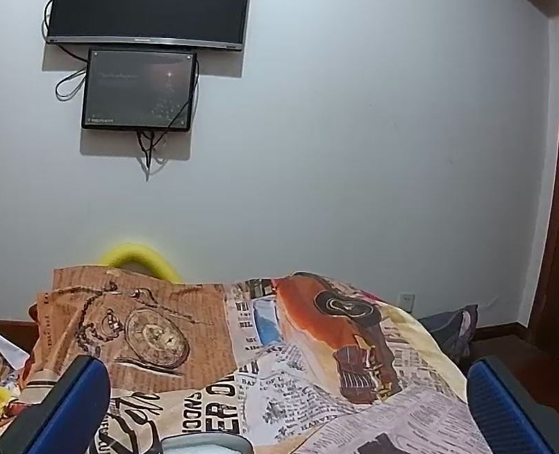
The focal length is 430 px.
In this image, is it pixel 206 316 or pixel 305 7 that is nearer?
pixel 206 316

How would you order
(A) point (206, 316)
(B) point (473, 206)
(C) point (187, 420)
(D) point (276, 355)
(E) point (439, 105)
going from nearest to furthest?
(C) point (187, 420) < (D) point (276, 355) < (A) point (206, 316) < (E) point (439, 105) < (B) point (473, 206)

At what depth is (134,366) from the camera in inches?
26.45

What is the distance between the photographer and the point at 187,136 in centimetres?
154.7

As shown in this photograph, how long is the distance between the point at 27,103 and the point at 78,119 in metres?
0.221

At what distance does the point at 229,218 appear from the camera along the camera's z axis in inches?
64.99

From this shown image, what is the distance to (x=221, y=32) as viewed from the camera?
143.0 centimetres

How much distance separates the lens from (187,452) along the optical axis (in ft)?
1.343

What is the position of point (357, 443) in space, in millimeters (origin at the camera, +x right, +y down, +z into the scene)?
(88, 245, 432)

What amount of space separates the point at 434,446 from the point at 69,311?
25.08 inches

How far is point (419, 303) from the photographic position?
6.501ft

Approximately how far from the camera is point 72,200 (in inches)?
57.91

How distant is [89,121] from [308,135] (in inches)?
33.04

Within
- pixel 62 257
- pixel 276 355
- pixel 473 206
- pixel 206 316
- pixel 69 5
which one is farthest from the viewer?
pixel 473 206

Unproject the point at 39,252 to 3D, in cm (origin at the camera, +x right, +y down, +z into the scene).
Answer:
(-93.1, 9.3, 146.6)

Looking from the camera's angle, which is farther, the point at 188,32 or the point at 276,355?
the point at 188,32

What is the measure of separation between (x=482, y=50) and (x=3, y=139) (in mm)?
2172

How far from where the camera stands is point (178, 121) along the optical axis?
1.456 meters

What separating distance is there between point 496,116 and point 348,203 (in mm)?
927

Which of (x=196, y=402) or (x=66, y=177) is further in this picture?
(x=66, y=177)

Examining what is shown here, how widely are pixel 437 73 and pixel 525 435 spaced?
197.1cm

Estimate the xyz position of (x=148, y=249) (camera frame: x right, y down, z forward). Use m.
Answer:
(-0.500, 0.084, 1.583)

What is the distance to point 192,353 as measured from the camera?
2.528 ft
